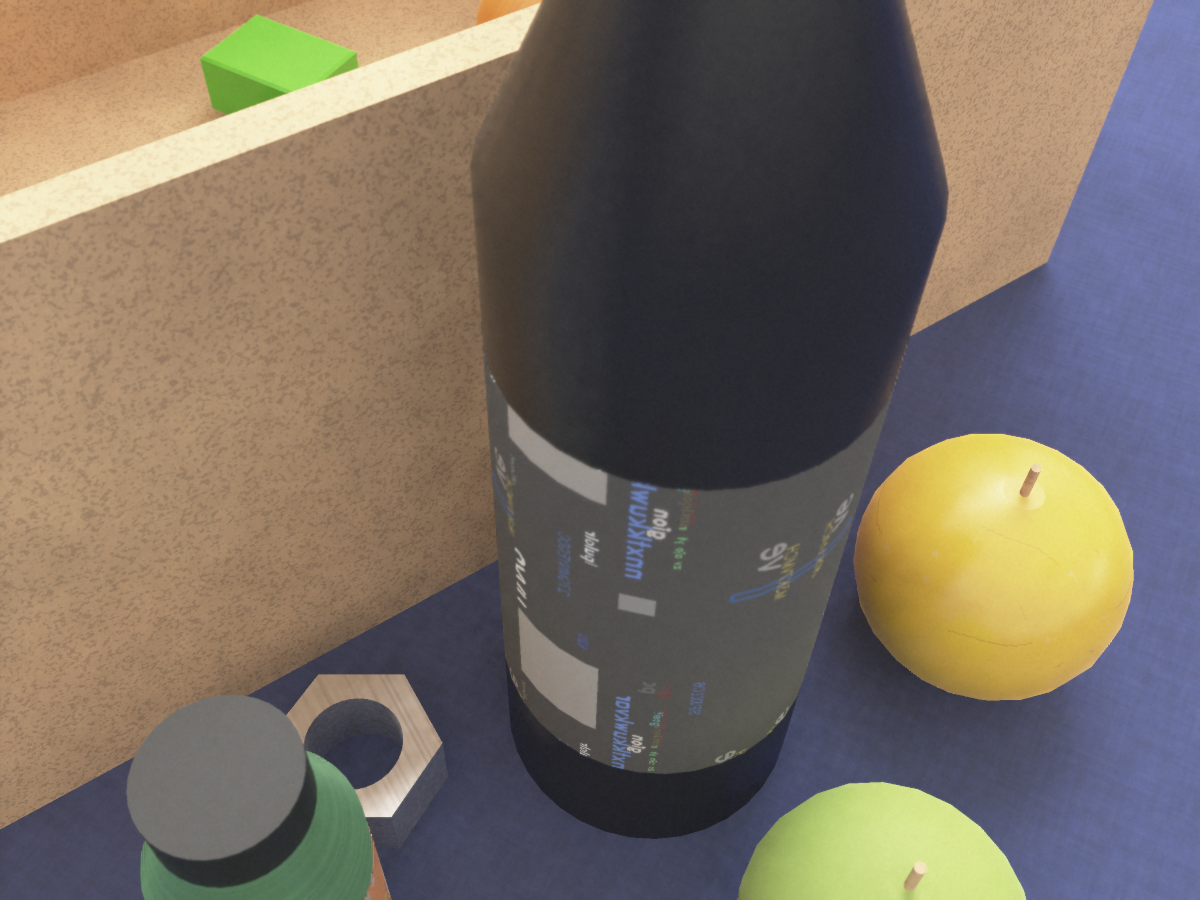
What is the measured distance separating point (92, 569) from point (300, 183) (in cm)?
10.1

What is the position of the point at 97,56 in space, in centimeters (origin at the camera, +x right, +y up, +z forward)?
(-20.2, 15.8, 51.0)

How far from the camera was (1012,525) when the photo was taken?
1.015 ft

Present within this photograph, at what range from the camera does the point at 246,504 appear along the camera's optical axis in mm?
293

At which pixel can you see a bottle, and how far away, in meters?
[246, 811], 0.213 meters

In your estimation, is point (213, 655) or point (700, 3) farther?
point (213, 655)

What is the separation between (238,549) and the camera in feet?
0.992

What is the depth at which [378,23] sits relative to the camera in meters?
0.540

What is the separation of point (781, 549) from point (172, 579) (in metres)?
0.149

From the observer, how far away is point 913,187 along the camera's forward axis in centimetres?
18.3

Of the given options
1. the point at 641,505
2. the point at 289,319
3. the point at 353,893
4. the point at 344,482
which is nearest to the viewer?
the point at 641,505

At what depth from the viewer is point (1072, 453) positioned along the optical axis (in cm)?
40.7

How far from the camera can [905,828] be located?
0.268 meters

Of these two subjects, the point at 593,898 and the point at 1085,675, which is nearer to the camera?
the point at 593,898

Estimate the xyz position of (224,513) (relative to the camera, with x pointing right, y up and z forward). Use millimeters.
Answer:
(-86, -15, 290)

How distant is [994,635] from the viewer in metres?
0.309

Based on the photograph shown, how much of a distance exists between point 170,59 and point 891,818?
42.0cm

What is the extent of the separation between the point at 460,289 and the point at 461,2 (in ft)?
1.019
